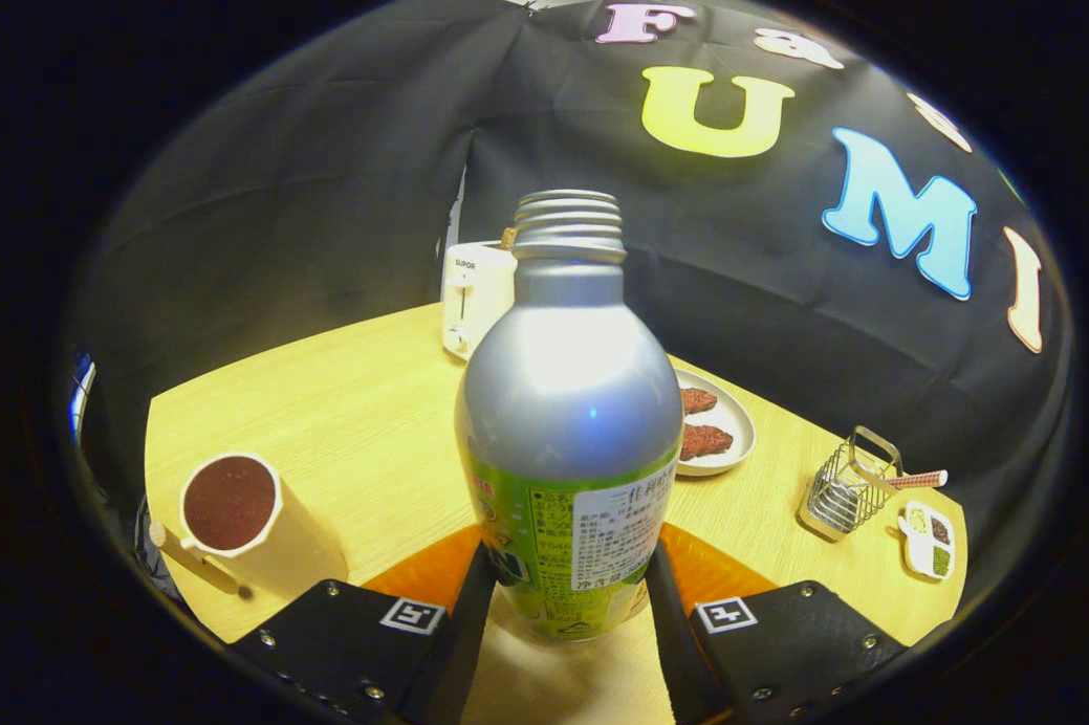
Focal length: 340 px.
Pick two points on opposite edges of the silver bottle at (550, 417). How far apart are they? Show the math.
Physical size ≈ 5.7 cm
Endpoints: (458, 437), (679, 391)
Size in the image = √((679 - 458)² + (437 - 391)²) = 226 px
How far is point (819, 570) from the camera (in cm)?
21.1
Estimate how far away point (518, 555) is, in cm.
9.2
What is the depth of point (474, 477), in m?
0.086
